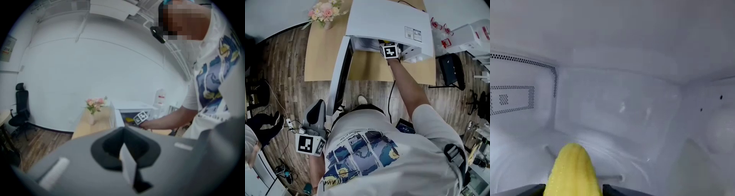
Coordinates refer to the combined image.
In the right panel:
Check whether the point at (637, 182) lies at a greater depth than the point at (609, 117).
No.
I'd like the distance from the camera to the point at (529, 128). No need to be exact.
19 centimeters.
the depth at the point at (668, 136)? No need to be exact.
21 centimeters.
How far does the point at (640, 177) lie from the point of view of this shot? No need to be exact.
16 centimeters.
